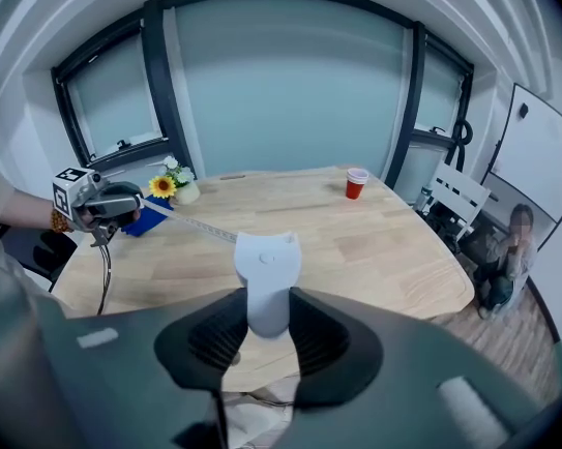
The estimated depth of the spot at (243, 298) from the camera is 10.6 cm.
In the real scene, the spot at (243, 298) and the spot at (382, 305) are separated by 33.5 cm, point to point.
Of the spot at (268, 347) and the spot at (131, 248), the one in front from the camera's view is the spot at (268, 347).
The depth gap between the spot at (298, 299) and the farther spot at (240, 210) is 41.8 cm.
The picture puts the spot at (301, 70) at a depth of 67.0 cm.
